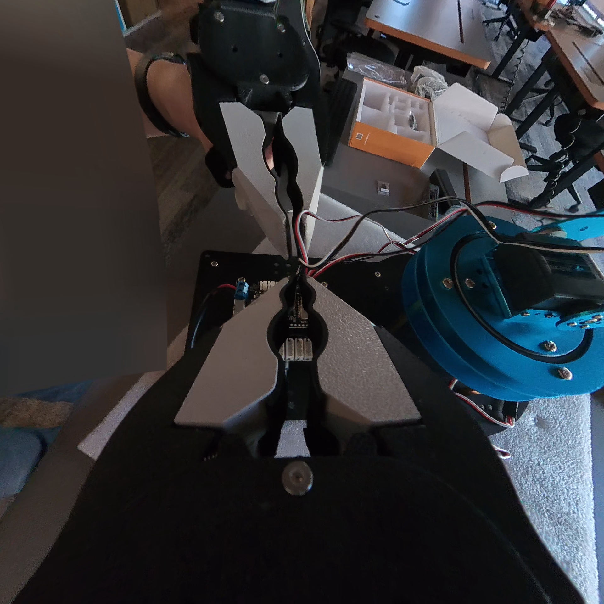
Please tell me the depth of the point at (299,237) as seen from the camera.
16.4 centimetres

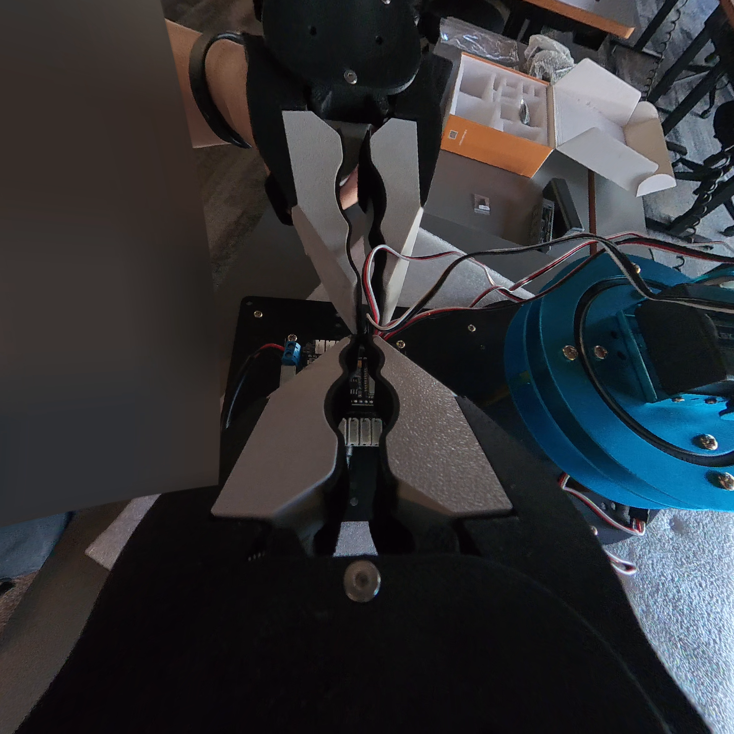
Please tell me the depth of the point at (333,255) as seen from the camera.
14.1 centimetres

